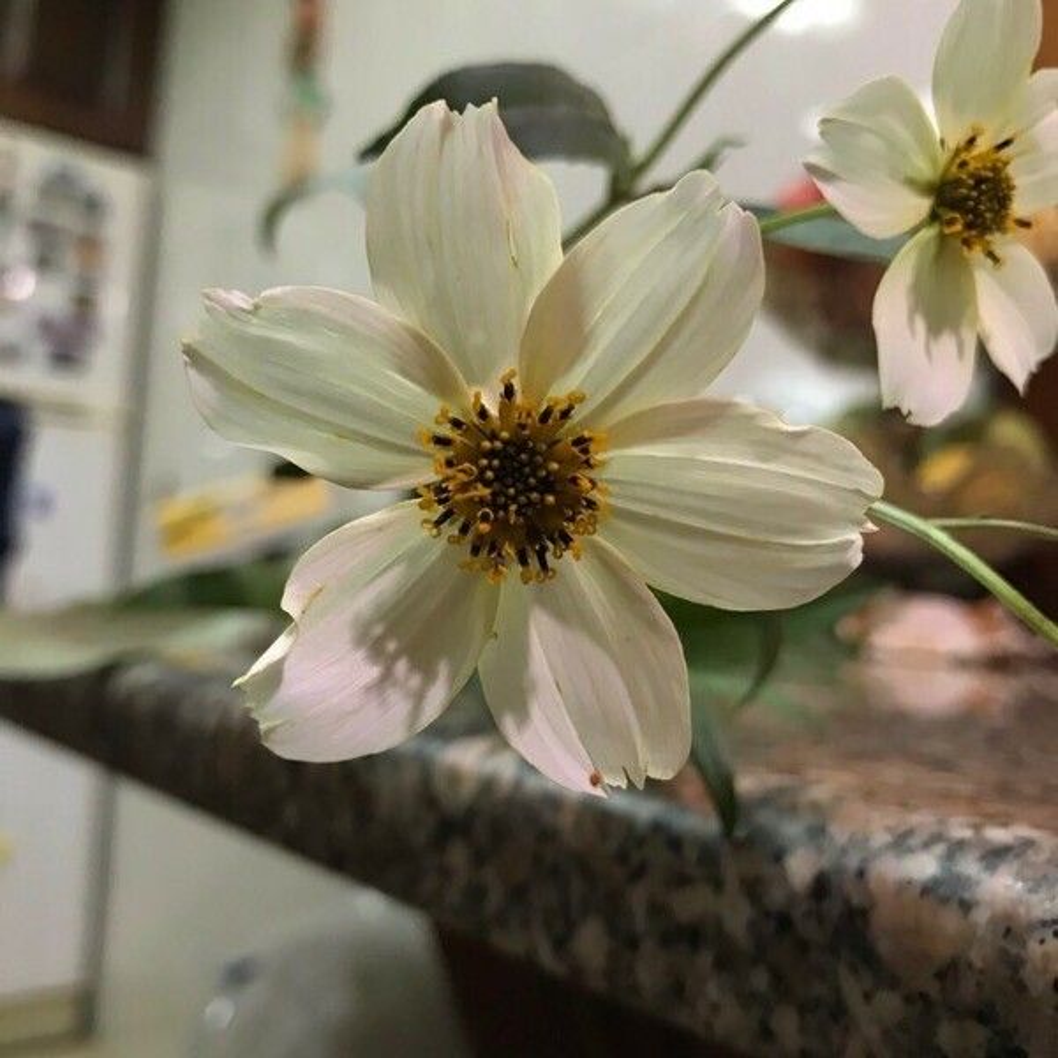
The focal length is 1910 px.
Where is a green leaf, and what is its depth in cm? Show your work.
Position in the image: (529, 111)
Opposite edges: (420, 94), (625, 140)
Apparent size = √((625 - 420)² + (140 - 94)²) = 210 px
True size ≈ 3.0 cm
Distance from the camera = focal length × true size / apparent size = 1910 × 3.0 / 210 = 27.3 cm
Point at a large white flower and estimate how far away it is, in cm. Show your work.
Position in the image: (524, 459)
Opposite edges: (471, 110), (572, 787)
Apparent size = √((572 - 471)² + (787 - 110)²) = 684 px
True size ≈ 7.0 cm
Distance from the camera = focal length × true size / apparent size = 1910 × 7.0 / 684 = 19.5 cm
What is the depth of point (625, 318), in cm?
19.4
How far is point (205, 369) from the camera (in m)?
0.193
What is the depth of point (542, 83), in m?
0.269
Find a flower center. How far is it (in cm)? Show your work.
Position in the image: (514, 482)
Opposite edges: (505, 374), (524, 582)
Apparent size = √((524 - 505)² + (582 - 374)²) = 209 px
True size ≈ 2.2 cm
Distance from the camera = focal length × true size / apparent size = 1910 × 2.2 / 209 = 20.1 cm
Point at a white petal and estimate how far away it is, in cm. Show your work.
Position in the image: (462, 237)
Opposite edges: (441, 103), (487, 385)
Apparent size = √((487 - 441)² + (385 - 103)²) = 286 px
True size ≈ 2.9 cm
Distance from the camera = focal length × true size / apparent size = 1910 × 2.9 / 286 = 19.4 cm
